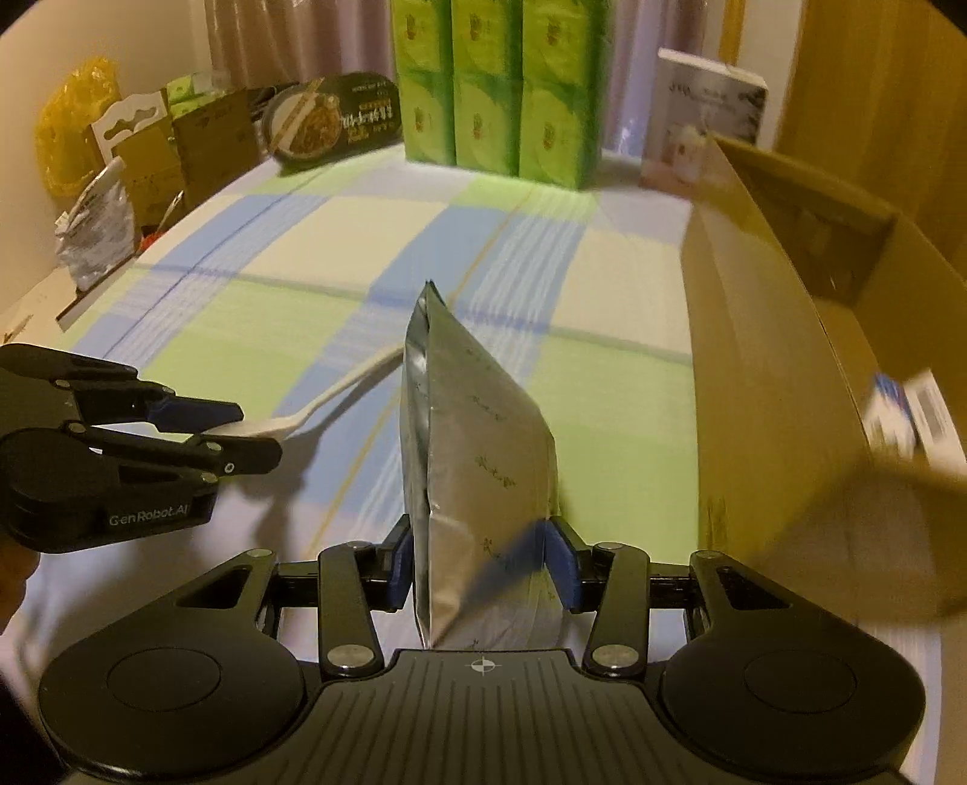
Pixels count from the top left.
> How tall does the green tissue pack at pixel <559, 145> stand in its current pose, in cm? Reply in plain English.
It stands 11.5cm high.
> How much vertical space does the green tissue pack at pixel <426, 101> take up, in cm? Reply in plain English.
Its top is 11.8cm up.
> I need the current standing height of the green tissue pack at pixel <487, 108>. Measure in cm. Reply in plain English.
Its top is 11.6cm up.
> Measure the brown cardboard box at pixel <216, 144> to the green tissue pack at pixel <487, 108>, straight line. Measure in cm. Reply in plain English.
roughly 99.5cm
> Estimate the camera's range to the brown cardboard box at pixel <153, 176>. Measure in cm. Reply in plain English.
The brown cardboard box at pixel <153, 176> sits about 83.8cm away.
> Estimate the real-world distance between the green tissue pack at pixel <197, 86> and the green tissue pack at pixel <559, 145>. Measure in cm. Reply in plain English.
126.9cm
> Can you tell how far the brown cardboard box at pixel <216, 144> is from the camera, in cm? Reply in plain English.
93.9cm or so.
